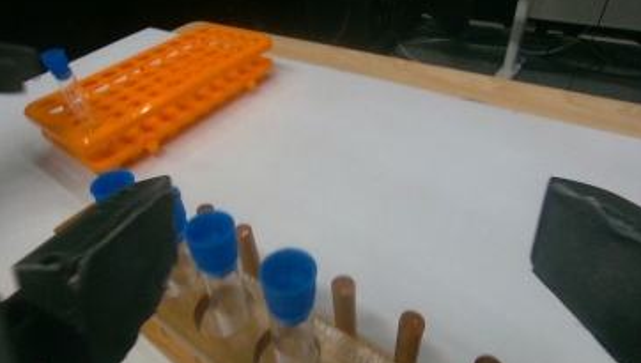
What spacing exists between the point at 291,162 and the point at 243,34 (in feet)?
0.687

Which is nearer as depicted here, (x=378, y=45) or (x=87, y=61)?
(x=87, y=61)

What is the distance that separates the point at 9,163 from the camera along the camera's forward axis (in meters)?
0.384

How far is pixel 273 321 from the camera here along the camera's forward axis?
0.376 ft

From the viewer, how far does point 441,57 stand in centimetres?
184.1

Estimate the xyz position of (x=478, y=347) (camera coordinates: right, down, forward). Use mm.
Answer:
(86, 91, 212)

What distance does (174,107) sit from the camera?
38.8 cm

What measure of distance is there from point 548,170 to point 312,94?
0.244 metres

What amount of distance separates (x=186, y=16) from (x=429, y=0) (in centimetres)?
121.5

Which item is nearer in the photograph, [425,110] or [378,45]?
[425,110]

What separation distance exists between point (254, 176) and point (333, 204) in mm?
80

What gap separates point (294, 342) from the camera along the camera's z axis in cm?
11.9

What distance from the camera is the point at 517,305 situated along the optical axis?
0.228 meters

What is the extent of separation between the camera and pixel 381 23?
5.812 feet

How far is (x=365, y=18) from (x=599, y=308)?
1.736 m

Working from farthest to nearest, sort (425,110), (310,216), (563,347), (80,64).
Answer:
(80,64) → (425,110) → (310,216) → (563,347)

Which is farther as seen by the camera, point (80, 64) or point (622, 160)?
point (80, 64)

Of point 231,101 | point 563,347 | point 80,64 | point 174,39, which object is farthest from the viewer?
point 80,64

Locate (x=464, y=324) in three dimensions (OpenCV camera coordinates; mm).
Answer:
(82, 82, 223)

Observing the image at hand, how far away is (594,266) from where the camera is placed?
2.81 inches

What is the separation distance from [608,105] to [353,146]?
278 millimetres

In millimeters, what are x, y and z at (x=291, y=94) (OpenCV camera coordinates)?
(-33, -99, 435)

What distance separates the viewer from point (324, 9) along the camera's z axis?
1.550 metres
